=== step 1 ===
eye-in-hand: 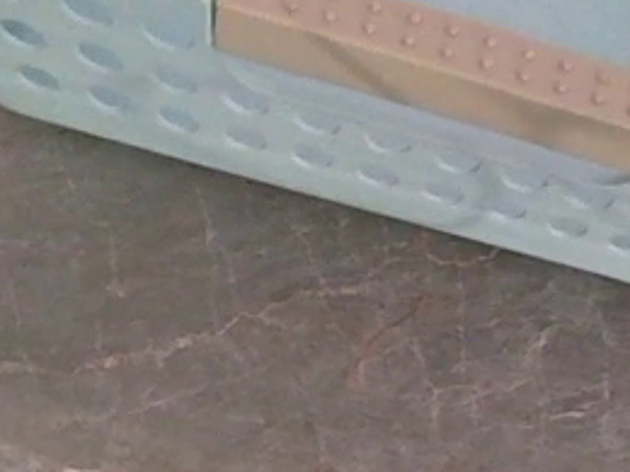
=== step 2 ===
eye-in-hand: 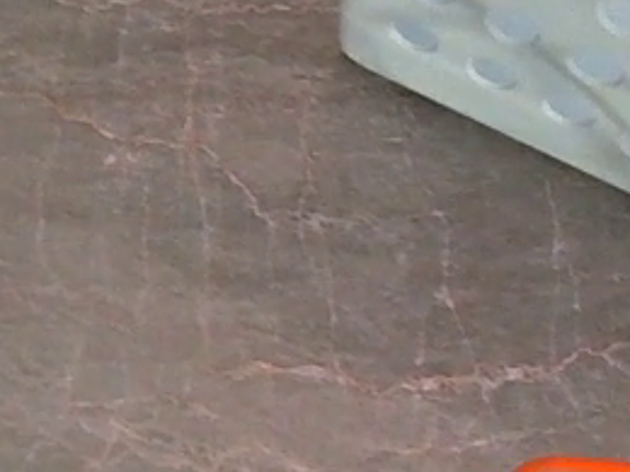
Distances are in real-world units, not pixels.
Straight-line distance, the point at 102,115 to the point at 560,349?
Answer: The vector from the point at 102,115 to the point at 560,349 has a length of 3.7 inches.
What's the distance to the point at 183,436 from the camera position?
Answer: The range from the camera to the point at 183,436 is 6.6 inches.
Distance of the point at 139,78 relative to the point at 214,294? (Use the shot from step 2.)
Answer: The direct distance between the point at 214,294 and the point at 139,78 works out to 1.7 inches.
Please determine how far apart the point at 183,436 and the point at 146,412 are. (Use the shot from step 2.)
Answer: The direct distance between the point at 183,436 and the point at 146,412 works out to 0.3 inches.
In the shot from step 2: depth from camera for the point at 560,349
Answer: The estimated depth of the point at 560,349 from the camera is 6.9 inches.
